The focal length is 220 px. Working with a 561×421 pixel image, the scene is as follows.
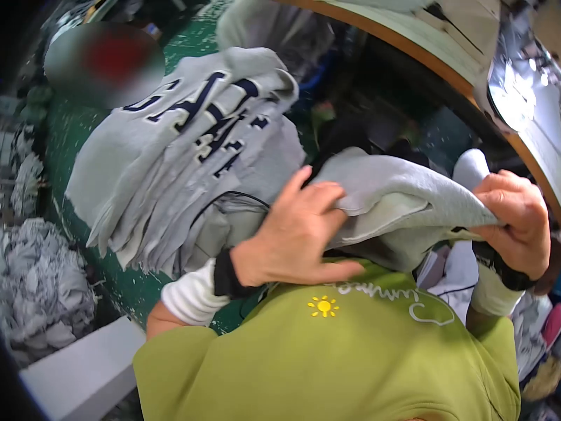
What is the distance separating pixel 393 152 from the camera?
84.5 cm

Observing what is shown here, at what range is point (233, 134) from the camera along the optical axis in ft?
1.058

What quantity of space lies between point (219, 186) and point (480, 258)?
1.412 feet

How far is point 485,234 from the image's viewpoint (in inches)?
4.21

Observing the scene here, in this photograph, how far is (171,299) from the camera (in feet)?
0.770

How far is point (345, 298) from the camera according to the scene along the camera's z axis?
0.625ft

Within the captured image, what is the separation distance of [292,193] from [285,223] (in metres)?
0.041

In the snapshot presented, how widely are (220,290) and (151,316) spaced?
120 mm

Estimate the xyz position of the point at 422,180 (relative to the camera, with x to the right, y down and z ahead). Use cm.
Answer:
(11.4, -2.5, 14.6)

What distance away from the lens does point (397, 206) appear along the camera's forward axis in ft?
0.537

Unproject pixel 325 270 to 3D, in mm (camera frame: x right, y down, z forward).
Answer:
(44, 60, 204)

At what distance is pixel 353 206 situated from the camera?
8.58 inches

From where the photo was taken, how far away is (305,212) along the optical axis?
22.0 centimetres

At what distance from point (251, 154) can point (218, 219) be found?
0.146 meters

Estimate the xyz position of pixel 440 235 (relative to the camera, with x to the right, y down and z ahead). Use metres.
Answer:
(0.136, 0.022, 0.147)

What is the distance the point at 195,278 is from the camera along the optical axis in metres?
0.240
